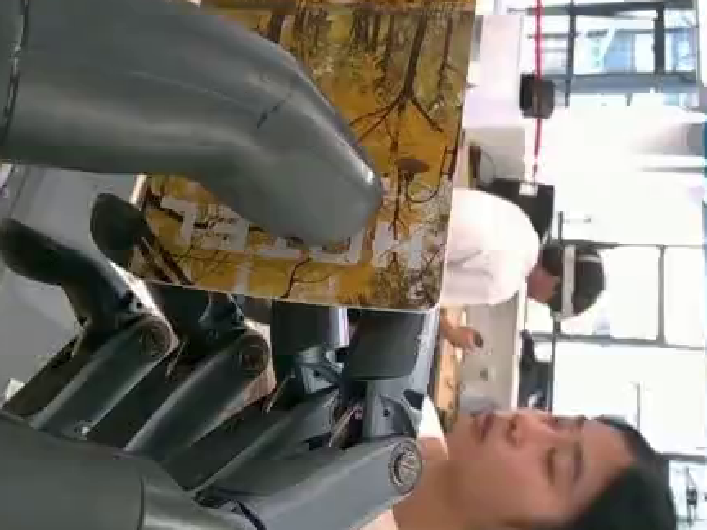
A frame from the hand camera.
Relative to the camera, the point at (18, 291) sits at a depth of 520 millimetres.
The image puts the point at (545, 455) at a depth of 729 millimetres.
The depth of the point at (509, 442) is 750 millimetres.
